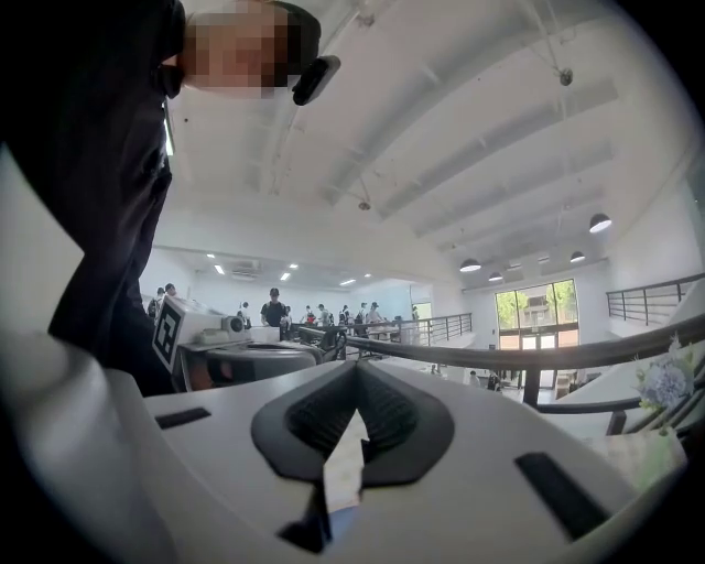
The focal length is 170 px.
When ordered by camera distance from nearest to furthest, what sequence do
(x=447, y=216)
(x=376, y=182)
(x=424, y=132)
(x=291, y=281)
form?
1. (x=424, y=132)
2. (x=376, y=182)
3. (x=447, y=216)
4. (x=291, y=281)

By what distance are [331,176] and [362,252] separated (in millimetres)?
1688

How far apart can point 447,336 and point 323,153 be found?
19.171 ft

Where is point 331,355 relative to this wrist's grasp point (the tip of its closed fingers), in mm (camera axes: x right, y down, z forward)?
(-159, 441, 929)

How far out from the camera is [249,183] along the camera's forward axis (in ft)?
8.05

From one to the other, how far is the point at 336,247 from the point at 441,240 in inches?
128.06

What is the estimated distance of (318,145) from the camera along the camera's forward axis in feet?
6.86

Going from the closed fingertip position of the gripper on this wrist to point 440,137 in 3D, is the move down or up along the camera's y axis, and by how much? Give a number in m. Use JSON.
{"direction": "up", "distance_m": 2.281}

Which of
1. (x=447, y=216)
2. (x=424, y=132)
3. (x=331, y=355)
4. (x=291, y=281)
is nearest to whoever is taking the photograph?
(x=331, y=355)

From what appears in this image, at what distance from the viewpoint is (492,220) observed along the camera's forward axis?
11.439ft

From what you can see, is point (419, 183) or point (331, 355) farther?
point (419, 183)

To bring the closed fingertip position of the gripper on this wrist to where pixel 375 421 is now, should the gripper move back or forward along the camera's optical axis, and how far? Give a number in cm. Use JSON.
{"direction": "back", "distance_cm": 2.7}

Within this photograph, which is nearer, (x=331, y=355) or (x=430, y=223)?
(x=331, y=355)

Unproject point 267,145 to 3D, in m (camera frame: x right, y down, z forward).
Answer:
(-1.202, -1.813, 1.730)

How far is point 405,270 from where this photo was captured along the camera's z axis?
13.885ft

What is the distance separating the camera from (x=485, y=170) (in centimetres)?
234.6

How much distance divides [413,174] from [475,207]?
1.79m

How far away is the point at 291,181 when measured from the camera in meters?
2.65

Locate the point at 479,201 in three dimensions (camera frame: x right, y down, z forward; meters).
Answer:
(2.870, -1.844, 3.146)

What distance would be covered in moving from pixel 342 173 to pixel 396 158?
977 mm

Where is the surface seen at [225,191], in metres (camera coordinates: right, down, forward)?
(-2.345, -1.597, 2.322)

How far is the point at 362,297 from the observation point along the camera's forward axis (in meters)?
5.70

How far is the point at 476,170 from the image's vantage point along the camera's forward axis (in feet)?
7.87

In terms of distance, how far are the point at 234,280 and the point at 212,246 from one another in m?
2.91

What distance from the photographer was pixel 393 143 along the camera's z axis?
6.969 feet

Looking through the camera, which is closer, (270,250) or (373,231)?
(270,250)

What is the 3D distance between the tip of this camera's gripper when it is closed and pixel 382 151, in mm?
2828
